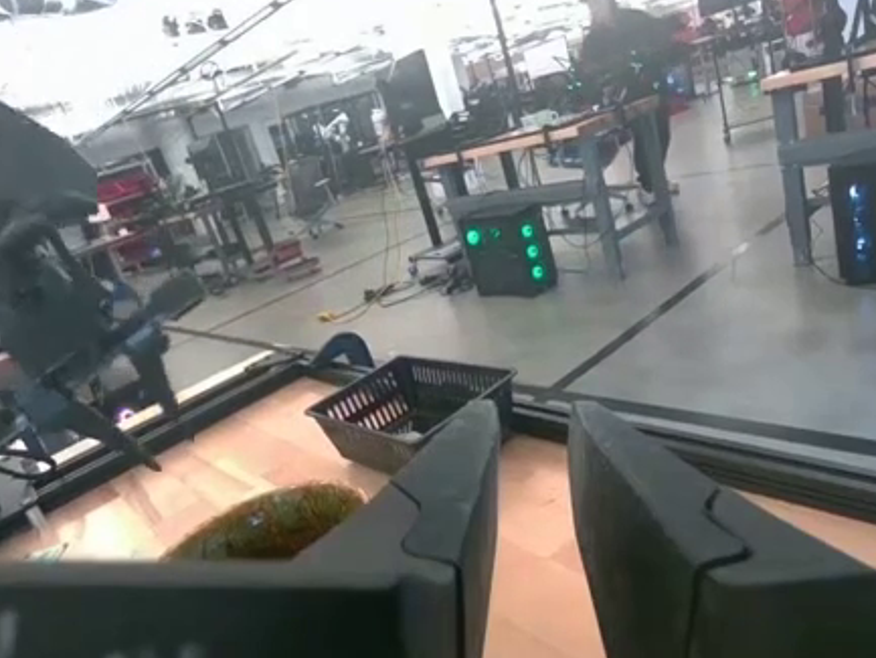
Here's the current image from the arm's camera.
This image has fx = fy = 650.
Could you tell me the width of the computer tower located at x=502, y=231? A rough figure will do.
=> Approximately 49 centimetres
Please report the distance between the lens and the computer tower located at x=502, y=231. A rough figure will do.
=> Approximately 382 centimetres
